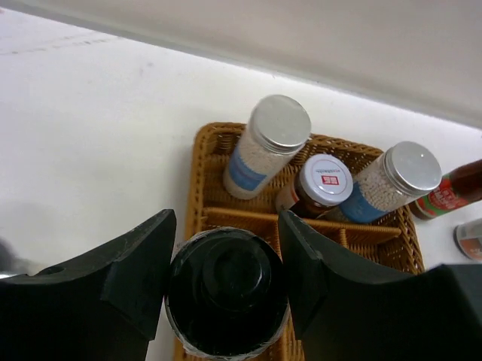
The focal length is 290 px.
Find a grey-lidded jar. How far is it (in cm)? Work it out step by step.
Pixel: (279, 128)
Opposite edges: (241, 136), (289, 160)
Size in the image = √((289 − 241)² + (160 − 136)²) = 54 px
True size ≈ 5.5 cm
Distance = focal length × true size ÷ size in the image = 290 × 5.5 ÷ 54 = 29.5 cm
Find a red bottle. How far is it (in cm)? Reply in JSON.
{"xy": [459, 189], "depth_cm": 39.8}
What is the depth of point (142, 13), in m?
0.488
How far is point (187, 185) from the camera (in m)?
0.397
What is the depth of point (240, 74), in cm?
51.1
